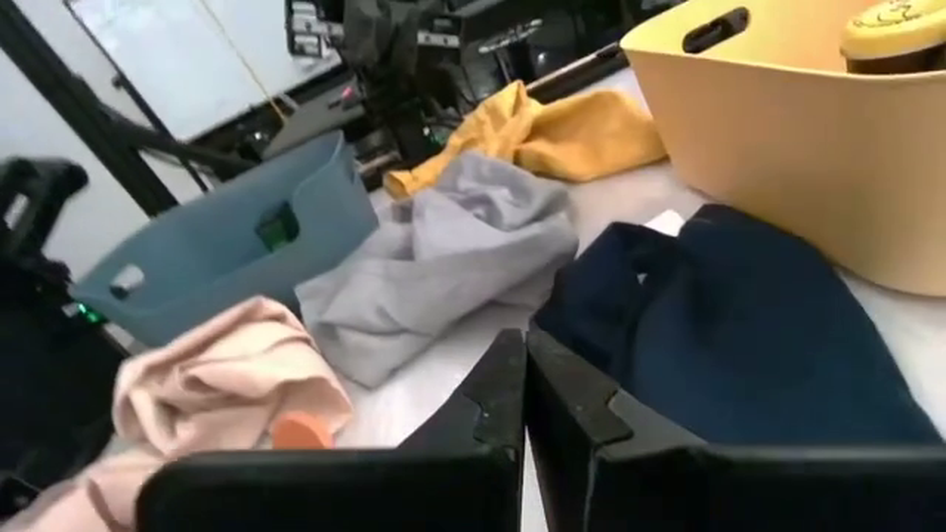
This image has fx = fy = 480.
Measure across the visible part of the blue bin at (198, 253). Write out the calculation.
Actual size ≈ 25.5 cm
Opposite edges: (114, 322), (366, 194)
Size in pixels = sqrt((366 - 114)^2 + (322 - 194)^2) = 283 px
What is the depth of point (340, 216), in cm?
43.7
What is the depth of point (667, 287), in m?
0.256
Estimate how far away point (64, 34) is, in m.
2.890
